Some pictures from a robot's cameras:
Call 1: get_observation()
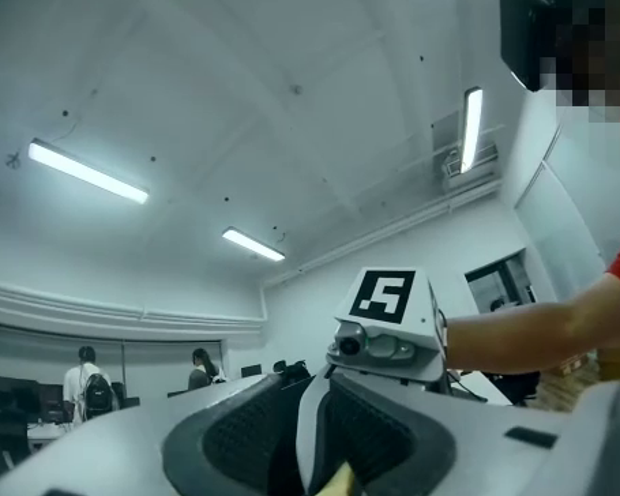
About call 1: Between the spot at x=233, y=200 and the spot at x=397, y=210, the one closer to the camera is the spot at x=233, y=200.
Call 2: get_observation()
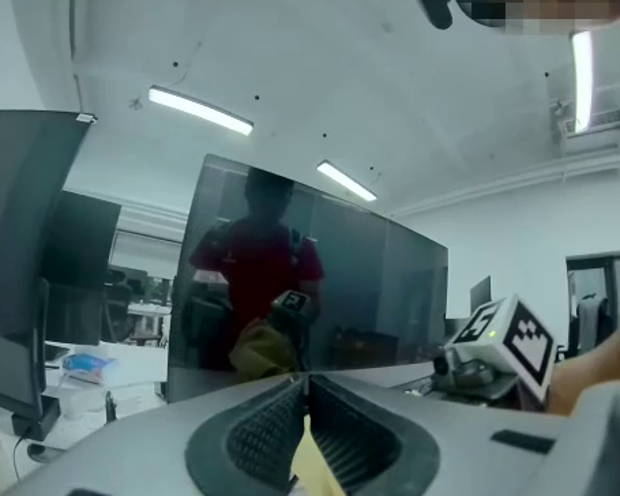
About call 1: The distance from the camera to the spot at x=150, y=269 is 2.7 m.
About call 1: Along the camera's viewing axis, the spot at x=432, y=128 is 2.6 m out.
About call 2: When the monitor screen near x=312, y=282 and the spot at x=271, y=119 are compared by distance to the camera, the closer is the monitor screen near x=312, y=282.
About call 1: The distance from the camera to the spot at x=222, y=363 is 3.3 m.
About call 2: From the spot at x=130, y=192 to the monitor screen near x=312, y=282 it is 3.6 m.
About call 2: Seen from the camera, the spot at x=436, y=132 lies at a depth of 2.5 m.
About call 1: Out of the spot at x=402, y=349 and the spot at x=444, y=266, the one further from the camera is the spot at x=444, y=266.
